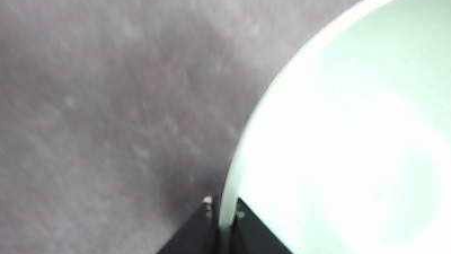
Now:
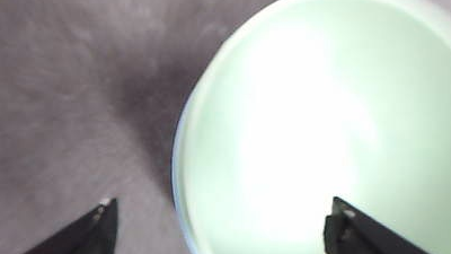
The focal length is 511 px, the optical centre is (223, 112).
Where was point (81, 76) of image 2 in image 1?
[139, 184]
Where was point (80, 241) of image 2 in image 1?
on the gripper
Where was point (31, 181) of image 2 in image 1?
out of view
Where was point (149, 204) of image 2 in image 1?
out of view
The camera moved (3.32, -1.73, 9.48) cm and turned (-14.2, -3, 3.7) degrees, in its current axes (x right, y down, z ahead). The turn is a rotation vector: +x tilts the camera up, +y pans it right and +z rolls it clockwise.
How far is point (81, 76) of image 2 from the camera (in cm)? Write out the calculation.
Same point in image 1: (139, 184)
Lens distortion: small
Corrected for the turn = (139, 184) rotated by (14.2, 3, -3.7) degrees = (167, 61)
Shift in x = 167 − 81 = 86 px
Pixels from centre = 167 − 223 = -56 px
Depth = (focal length × move right − pixels from centre × move ahead) / shift = (511 × 3.32 − (-56) × 9.48) / 86 = (1696.52 − (-530.88)) / 86 = 2227.4 / 86 = 25.9 cm
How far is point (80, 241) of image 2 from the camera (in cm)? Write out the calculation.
Same point in image 1: it moves with the camera, so can't triangulate
Depth ≈ 10.6 cm
